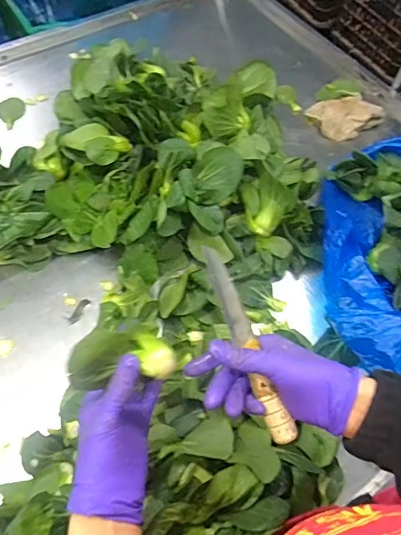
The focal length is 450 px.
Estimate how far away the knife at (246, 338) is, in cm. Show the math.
Opposite edges: (202, 247), (289, 443)
Actual size across the view ≈ 21.0 cm
Apparent size = sqrt((289 - 202)^2 + (443 - 247)^2) = 214 px
Distance = focal length * actual size / apparent size = 450 * 21.0 / 214 = 44.2 cm
